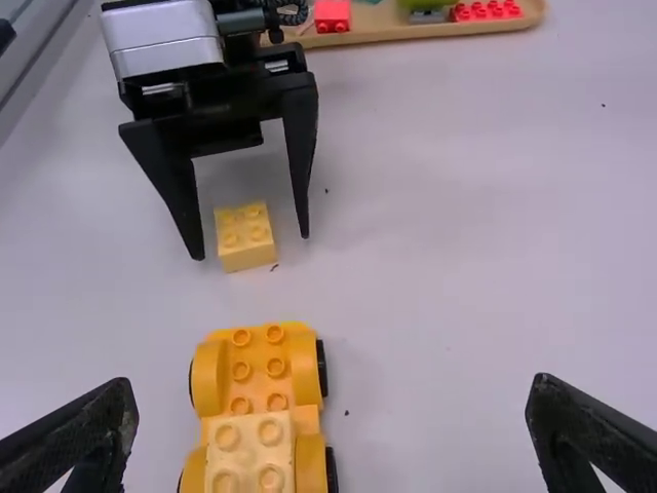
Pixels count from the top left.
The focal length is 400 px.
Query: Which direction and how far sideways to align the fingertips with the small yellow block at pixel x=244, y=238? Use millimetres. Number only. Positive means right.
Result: -50
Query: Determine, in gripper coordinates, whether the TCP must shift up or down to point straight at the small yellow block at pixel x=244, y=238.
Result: down
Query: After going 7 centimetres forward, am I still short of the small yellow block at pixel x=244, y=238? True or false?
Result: True.
